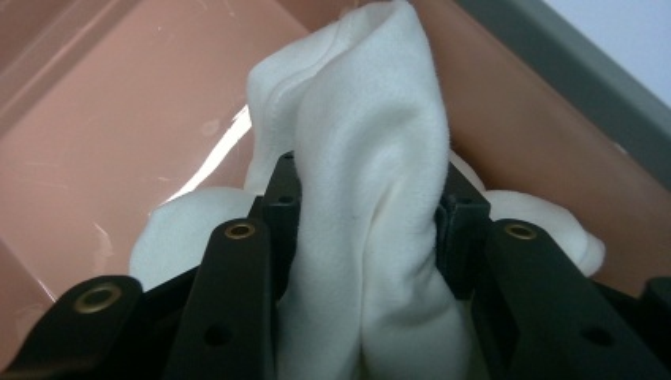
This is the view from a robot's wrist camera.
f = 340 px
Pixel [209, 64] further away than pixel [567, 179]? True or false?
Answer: true
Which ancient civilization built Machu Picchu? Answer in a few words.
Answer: The Inca
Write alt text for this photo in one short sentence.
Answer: A black gripper holds a bunched white cloth over a pinkish bin.
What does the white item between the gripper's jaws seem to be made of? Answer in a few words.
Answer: Soft fabric
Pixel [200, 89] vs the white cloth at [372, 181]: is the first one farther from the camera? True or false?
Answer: true
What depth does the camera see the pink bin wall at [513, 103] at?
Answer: 0.096 metres
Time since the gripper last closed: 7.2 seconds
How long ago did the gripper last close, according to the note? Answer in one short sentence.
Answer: The gripper last closed 7.2 seconds ago.
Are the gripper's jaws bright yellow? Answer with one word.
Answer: No
